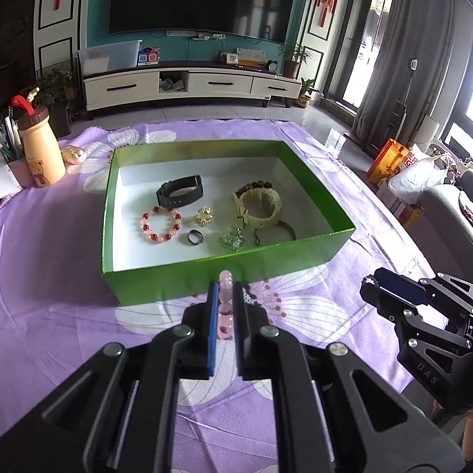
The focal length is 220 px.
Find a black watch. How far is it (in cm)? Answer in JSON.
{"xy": [194, 194], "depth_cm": 30.5}
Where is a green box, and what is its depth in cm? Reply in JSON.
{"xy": [186, 278], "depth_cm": 20.3}
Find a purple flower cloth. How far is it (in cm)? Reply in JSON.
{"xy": [42, 309], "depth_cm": 18.9}
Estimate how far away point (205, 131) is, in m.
0.504
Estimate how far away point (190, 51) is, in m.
1.568
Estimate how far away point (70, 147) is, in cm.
37.4
